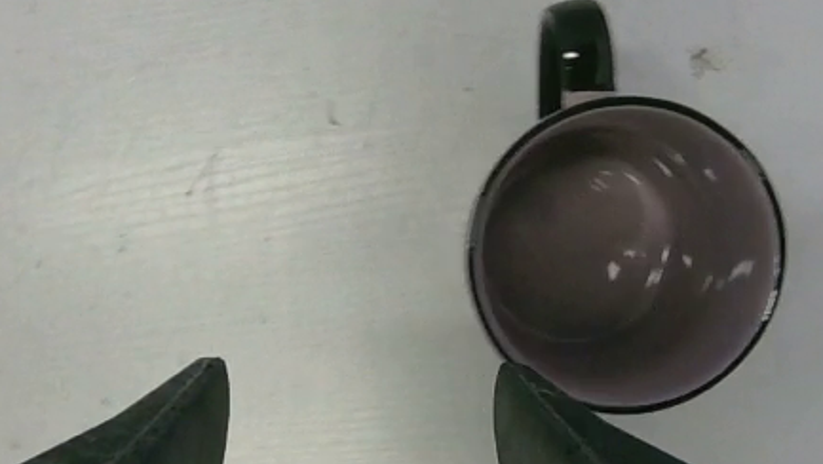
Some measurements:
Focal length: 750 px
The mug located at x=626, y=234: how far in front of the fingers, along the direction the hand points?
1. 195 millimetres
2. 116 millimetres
2
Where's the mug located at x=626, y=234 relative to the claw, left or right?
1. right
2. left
1
